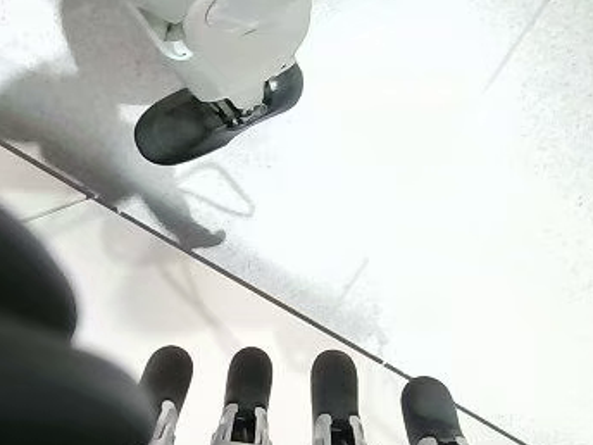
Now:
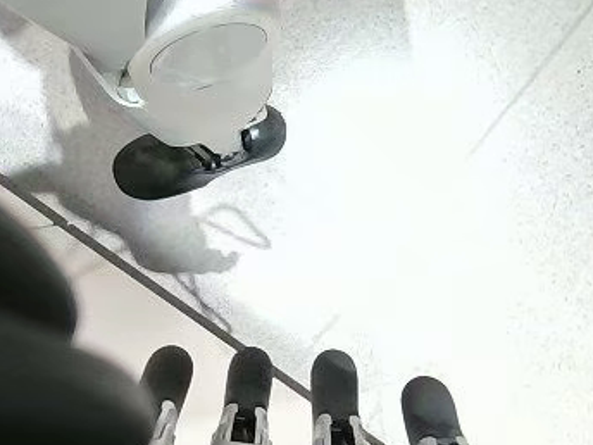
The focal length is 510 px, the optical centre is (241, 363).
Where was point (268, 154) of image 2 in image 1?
[287, 105]
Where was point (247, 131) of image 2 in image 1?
[267, 83]
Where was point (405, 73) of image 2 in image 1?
[419, 5]
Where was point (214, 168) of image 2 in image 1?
[236, 124]
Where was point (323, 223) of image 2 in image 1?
[345, 169]
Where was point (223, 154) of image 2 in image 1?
[245, 109]
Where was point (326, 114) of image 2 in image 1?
[341, 57]
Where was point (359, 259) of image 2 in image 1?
[384, 202]
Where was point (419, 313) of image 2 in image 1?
[447, 249]
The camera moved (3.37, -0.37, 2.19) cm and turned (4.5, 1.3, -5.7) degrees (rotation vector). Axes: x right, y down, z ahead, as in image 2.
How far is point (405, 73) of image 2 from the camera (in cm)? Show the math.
Match in image 1: (419, 5)
Lens distortion: small
Without the rotation = (419, 5) rotated by (-4.5, -1.3, 5.7) degrees = (429, 82)
Shift in x = 429 - 405 = 24 px
Pixels from centre = 429 - 241 = 188 px
Depth = (focal length * move right - pixels from centre * move ahead) / shift = (510 * 3.37 - 188 * 2.19) / 24 = (1718.7 - 411.72) / 24 = 1306.98 / 24 = 54.5 cm
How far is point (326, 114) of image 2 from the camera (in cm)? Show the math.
Match in image 1: (341, 57)
Lens distortion: small
Without the rotation = (341, 57) rotated by (-4.5, -1.3, 5.7) degrees = (352, 120)
Shift in x = 352 - 326 = 26 px
Pixels from centre = 352 - 241 = 111 px
Depth = (focal length * move right - pixels from centre * move ahead) / shift = (510 * 3.37 - 111 * 2.19) / 26 = (1718.7 - 243.09) / 26 = 1475.61 / 26 = 56.8 cm
